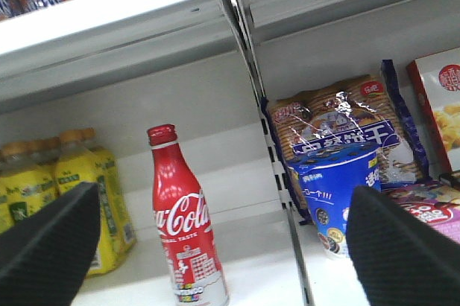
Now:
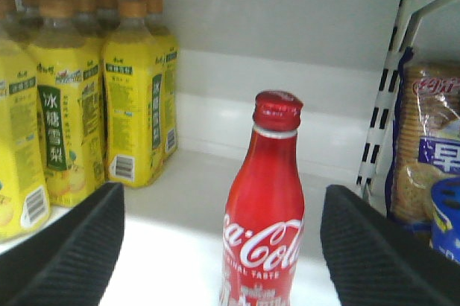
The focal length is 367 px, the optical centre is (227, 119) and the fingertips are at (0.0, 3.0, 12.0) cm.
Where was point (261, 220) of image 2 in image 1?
[170, 199]
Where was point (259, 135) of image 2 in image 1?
[154, 150]
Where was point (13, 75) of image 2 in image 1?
out of view
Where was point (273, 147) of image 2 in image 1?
[164, 152]
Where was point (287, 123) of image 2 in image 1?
[167, 136]
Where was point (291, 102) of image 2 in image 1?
[166, 125]
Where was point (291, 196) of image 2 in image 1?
[185, 178]
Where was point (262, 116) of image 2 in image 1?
[152, 139]
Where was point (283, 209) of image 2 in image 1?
[183, 188]
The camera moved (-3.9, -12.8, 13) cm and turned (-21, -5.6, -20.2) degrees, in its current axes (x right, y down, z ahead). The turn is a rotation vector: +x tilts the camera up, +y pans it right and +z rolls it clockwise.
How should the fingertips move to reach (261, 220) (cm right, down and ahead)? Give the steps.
Same point in image 1: (170, 199)
Lens distortion: small
Without the rotation = (170, 199) rotated by (21, 5.6, 20.2) degrees = (206, 47)
Parallax in y = 47 − 220 = -173 px
Pixels from centre = 47 − 119 = -72 px
Depth = (focal length × move down − pixels from centre × move ahead) / parallax = (367 × (-12.8) − (-72) × 13) / (-173) = (-4697.6 − (-936)) / (-173) = -3761.6 / (-173) = 21.7 cm
Right of the camera = (x − centre x) × depth / focal length = (261 − 227) × 21.7 / 367 = 2.0 cm
Down from the camera = (y − centre y) × depth / focal length = (220 − 119) × 21.7 / 367 = 6.0 cm
Offset = (right, down, depth) − fingertips = (2.0, 6.0, 21.7) − (0.0, 3.0, 12.0) = (2.0, 3.0, 9.7) cm
Between the fingers? no
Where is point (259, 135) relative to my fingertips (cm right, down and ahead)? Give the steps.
Same point in image 1: (154, 150)
Lens distortion: small
Without the rotation = (154, 150) rotated by (21, 5.6, 20.2) degrees = (206, -6)
Parallax in y = -6 − 135 = -141 px
Pixels from centre = -6 − 119 = -125 px
Depth = (focal length × move down − pixels from centre × move ahead) / parallax = (367 × (-12.8) − (-125) × 13) / (-141) = (-4697.6 − (-1625)) / (-141) = -3072.6 / (-141) = 21.8 cm
Right of the camera = (x − centre x) × depth / focal length = (259 − 227) × 21.8 / 367 = 1.9 cm
Down from the camera = (y − centre y) × depth / focal length = (135 − 119) × 21.8 / 367 = 1.0 cm
Offset = (right, down, depth) − fingertips = (1.9, 1.0, 21.8) − (0.0, 3.0, 12.0) = (1.9, -2.0, 9.8) cm
Between the fingers? no
